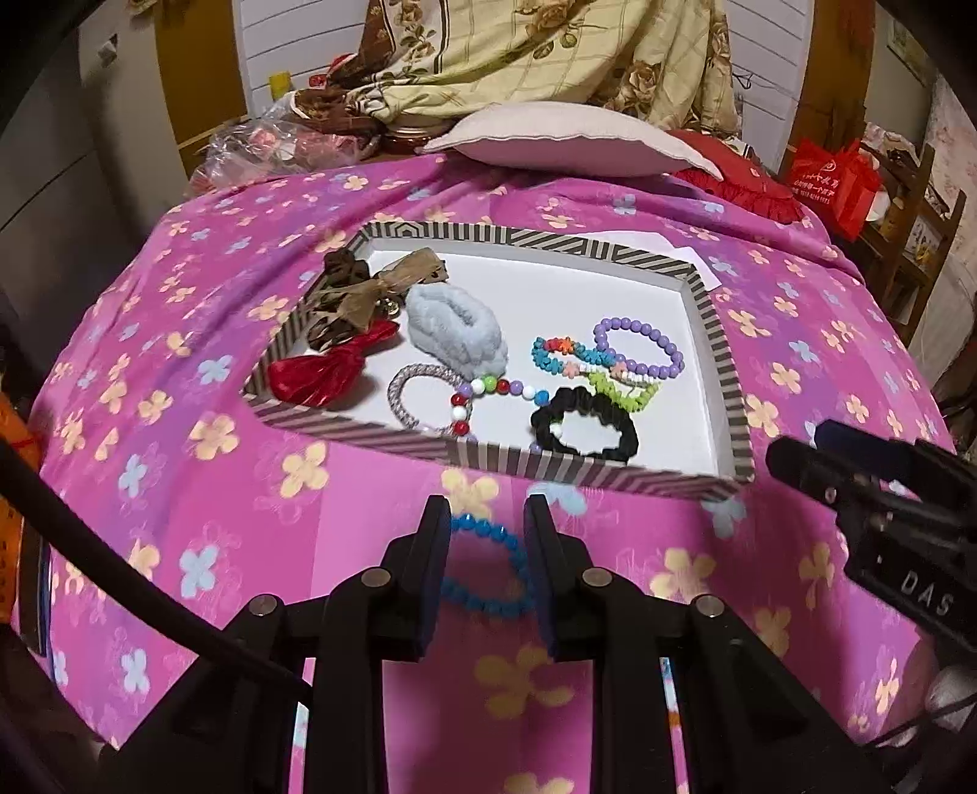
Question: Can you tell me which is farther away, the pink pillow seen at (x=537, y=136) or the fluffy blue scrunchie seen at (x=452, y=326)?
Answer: The pink pillow is farther.

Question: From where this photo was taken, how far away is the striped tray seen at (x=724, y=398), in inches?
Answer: 9.1 inches or so.

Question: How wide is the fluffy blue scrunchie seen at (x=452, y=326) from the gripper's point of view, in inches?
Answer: 1.9 inches or so.

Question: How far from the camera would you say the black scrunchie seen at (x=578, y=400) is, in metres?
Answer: About 0.239 metres from the camera.

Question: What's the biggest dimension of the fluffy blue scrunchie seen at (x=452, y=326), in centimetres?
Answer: around 8.4 centimetres

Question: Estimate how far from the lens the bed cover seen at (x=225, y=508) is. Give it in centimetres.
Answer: Maybe 20.2 centimetres.

